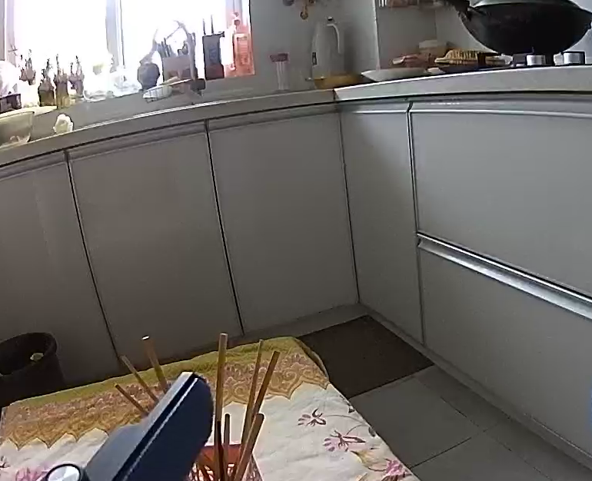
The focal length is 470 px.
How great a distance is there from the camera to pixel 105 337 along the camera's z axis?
1.301 m

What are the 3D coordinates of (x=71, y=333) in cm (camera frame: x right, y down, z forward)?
(-67.0, 26.1, 126.2)

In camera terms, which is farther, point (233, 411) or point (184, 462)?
point (233, 411)

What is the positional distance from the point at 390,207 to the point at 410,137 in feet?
0.746

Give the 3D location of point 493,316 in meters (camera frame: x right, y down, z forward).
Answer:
(0.401, 0.158, 0.907)

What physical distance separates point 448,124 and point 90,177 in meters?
0.920

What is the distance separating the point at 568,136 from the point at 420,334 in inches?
28.79

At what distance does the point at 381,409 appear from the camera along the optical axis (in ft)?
3.727

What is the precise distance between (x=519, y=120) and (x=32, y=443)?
0.989 m

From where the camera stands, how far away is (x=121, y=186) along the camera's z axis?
123.5 cm

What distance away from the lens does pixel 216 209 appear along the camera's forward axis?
4.401 ft

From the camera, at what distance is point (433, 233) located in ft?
3.488

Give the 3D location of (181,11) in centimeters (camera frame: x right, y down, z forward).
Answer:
(-51.5, -93.0, 177.1)

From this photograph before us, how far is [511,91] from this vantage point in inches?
27.51

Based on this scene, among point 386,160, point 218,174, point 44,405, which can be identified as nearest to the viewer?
point 44,405

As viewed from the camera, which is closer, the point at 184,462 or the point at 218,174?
the point at 184,462

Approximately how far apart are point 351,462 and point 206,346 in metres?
0.924

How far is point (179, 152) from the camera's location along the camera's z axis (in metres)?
1.269

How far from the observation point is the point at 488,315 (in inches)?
36.45

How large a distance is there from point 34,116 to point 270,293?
38.33 inches

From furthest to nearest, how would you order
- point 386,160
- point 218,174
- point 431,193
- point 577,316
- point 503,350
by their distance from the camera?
point 218,174 > point 386,160 > point 431,193 > point 503,350 > point 577,316

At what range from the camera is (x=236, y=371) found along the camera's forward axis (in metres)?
0.818

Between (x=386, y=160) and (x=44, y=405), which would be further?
(x=386, y=160)
